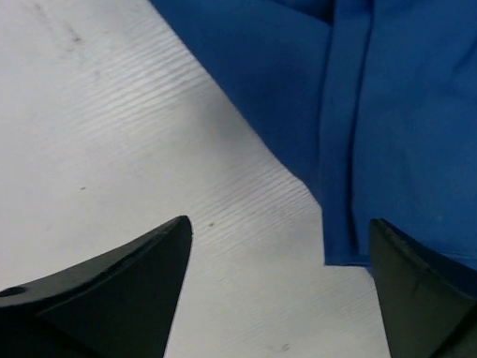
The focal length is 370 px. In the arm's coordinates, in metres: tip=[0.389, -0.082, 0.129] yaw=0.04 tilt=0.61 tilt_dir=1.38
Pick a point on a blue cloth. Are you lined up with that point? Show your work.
Blue cloth: pixel (419, 85)
Where the gripper would land if lowered straight down: (264, 159)
Gap right in the image ≈ 0.086 m
Gap up in the image ≈ 0.053 m
Image right, in the arm's axes = (cos(yaw), sin(yaw)) = (cos(0.04), sin(0.04)) = (0.999, 0.040)
Image up, in the arm's axes = (-sin(yaw), cos(yaw)) = (-0.040, 0.999)
Move = gap right × image right + gap up × image up = 0.086 × (0.999, 0.040) + 0.053 × (-0.040, 0.999) = (0.084, 0.056) m
Target = tip + move = (0.389, -0.082) + (0.084, 0.056) = (0.473, -0.026) m
Distance to move = √(0.084² + 0.056²) = 0.101 m
Lined up (within 0.02 m)? 0.101 ≥ 0.02, so no
